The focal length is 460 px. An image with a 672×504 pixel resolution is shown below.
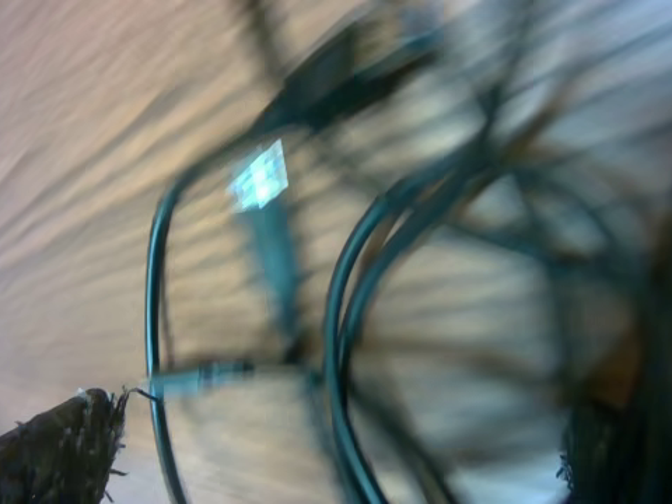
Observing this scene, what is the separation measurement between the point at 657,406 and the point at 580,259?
32 mm

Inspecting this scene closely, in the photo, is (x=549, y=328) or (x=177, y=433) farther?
(x=177, y=433)

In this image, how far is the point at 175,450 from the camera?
0.19 m

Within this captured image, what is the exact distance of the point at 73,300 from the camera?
0.704 feet

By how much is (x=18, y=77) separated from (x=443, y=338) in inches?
8.34

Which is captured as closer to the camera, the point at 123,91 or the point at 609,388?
the point at 609,388

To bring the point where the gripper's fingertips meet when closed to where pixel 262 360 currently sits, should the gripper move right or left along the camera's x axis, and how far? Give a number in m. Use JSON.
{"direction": "left", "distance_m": 0.027}

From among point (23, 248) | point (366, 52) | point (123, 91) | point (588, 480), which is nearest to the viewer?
point (588, 480)

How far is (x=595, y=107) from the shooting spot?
0.08 meters

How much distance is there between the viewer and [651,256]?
0.270ft

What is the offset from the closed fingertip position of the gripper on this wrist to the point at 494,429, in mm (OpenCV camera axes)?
(35, 8, 12)

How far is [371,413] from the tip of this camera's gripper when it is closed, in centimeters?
3.5

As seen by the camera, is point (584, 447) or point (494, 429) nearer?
point (584, 447)

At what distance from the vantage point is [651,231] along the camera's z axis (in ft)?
0.27

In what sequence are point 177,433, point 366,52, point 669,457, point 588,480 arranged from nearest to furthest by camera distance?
1. point 669,457
2. point 588,480
3. point 366,52
4. point 177,433

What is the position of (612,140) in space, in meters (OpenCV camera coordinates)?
(0.051, -0.021, 0.082)

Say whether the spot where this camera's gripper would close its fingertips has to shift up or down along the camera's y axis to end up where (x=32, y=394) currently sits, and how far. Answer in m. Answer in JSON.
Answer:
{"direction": "down", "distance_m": 0.048}

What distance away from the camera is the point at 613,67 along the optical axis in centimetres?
8.0

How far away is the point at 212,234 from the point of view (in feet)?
0.49

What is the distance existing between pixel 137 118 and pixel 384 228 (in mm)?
102

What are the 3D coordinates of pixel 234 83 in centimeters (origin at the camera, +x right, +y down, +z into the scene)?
(-2.9, -4.9, 13.1)

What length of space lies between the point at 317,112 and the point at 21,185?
17.8 centimetres

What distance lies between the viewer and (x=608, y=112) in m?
0.08

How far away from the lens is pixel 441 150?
0.10m

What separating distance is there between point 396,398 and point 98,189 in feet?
0.47

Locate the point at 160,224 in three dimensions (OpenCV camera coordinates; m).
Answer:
(-0.063, -0.010, 0.165)

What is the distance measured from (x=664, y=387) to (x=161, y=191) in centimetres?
15.3
